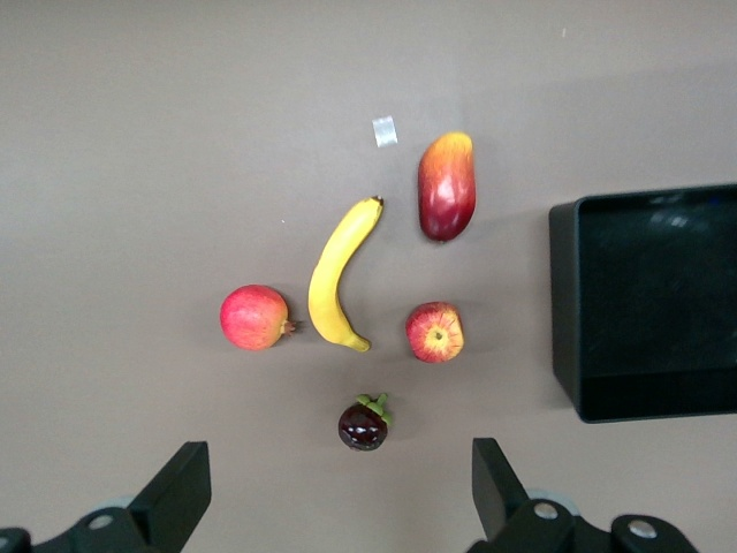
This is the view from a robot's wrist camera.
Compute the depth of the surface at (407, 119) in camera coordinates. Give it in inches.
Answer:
That's 20.6 in.
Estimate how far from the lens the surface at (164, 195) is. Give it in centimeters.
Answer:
Looks like 54.8 cm.
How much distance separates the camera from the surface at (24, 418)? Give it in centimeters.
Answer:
60.5 cm.
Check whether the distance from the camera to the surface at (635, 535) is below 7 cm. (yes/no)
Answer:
no
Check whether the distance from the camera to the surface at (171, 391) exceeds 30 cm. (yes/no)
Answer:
yes
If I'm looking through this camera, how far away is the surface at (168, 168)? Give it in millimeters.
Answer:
542 mm.
